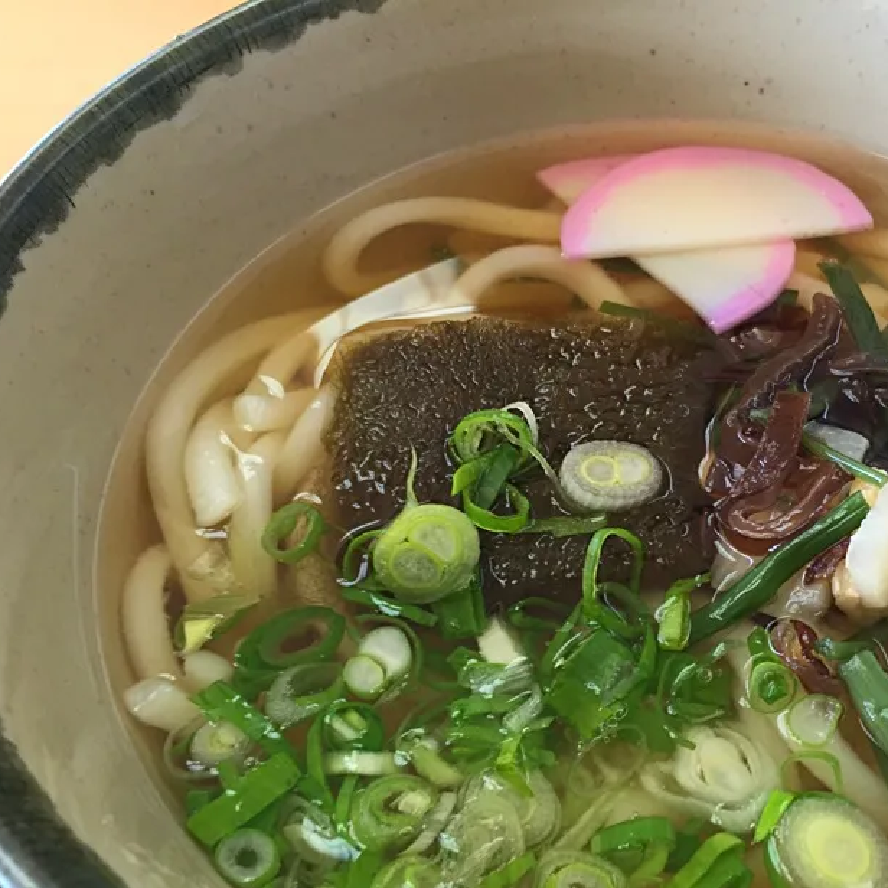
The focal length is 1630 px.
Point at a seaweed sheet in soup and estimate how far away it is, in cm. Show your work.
Position in the image: (567, 415)
Edges: (336, 407), (702, 453)
Span in pixels = √((702 − 336)² + (453 − 407)²) = 369 px
Real span ≈ 5.5 cm
Depth = focal length × real span / span in pixels = 1630 × 5.5 / 369 = 24.3 cm
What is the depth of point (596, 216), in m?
0.269
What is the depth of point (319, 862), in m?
0.207
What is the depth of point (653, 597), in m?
0.232
